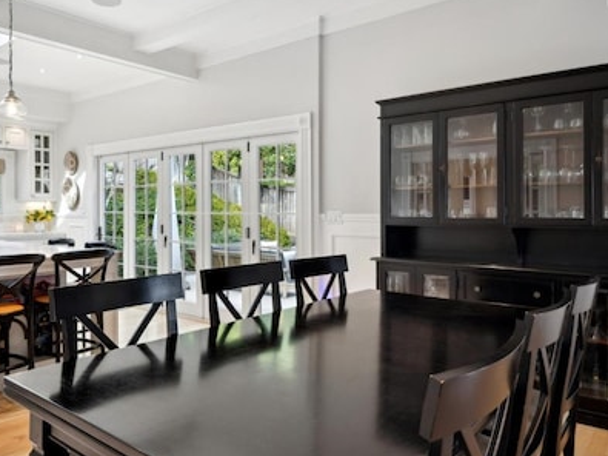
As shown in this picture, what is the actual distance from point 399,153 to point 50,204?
5.73 m

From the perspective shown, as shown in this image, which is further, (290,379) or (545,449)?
(545,449)

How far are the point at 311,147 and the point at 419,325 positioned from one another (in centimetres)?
285

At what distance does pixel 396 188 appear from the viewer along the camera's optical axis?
390 cm

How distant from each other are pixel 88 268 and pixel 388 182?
2232mm

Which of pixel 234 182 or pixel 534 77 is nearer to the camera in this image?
pixel 534 77

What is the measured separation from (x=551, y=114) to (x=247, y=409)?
2.86m

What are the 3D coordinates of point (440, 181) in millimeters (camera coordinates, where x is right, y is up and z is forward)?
(912, 322, 3669)

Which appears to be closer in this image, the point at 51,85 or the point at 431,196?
the point at 431,196

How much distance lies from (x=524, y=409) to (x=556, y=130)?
2532 mm

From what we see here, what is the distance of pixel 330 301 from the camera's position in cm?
253

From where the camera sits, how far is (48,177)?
24.5 feet

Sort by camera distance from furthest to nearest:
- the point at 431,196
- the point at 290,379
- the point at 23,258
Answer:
1. the point at 431,196
2. the point at 23,258
3. the point at 290,379

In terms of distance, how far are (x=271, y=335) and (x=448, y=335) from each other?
617 mm

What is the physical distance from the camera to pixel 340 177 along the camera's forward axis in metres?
4.52

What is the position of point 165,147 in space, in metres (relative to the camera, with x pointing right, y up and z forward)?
(-1.62, 0.95, 6.00)

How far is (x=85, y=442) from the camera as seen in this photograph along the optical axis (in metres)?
1.12

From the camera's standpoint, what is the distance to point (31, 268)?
3193mm

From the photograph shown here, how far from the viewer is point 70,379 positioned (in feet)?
4.40

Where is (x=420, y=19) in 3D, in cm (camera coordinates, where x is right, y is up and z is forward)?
(89, 160, 410)

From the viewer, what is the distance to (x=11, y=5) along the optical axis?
384 cm

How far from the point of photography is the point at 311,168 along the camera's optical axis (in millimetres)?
4654

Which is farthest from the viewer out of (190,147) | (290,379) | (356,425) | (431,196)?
(190,147)
